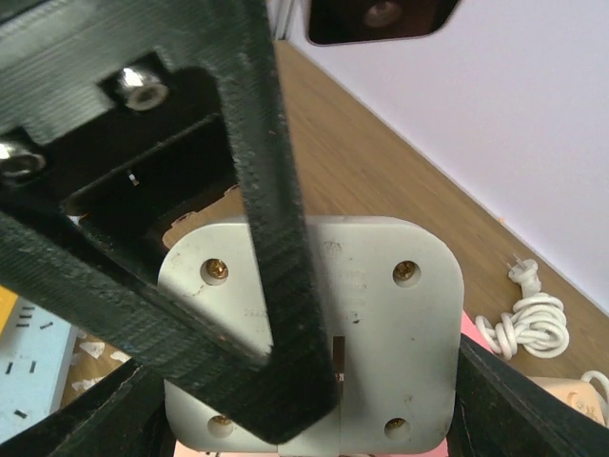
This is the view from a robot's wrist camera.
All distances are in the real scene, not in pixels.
A straight line from the spot at pixel (561, 272) to the spot at pixel (527, 172) would be 0.152 m long.
In this image, the depth of the spot at pixel (27, 384) is roughly 0.230 m.
Looking through the camera, the spot at pixel (417, 191) is about 0.518 m away.
As the crow flies, the spot at pixel (392, 251) to the spot at pixel (27, 384) is 0.262 m.
The depth of the spot at pixel (437, 121) is 0.577 m.
Between the spot at pixel (392, 251) and the spot at pixel (527, 172), the object deeper in the scene is the spot at pixel (527, 172).
Of the spot at pixel (528, 386) and the spot at pixel (561, 272), the one nearer the lens is the spot at pixel (528, 386).
Straight-line distance, the spot at pixel (417, 191) to the spot at pixel (437, 121): 0.140 m.
